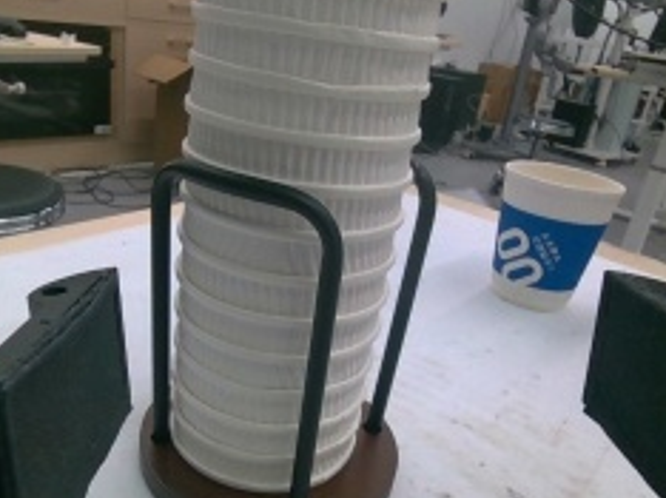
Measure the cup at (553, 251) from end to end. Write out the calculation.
Actual span ~ 10.8 cm
Opposite edges: (544, 308), (567, 167)
Span in pixels = sqrt((567 - 544)**2 + (308 - 167)**2) = 143 px
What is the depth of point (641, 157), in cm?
429.0
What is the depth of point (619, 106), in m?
4.171
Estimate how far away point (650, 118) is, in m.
4.348
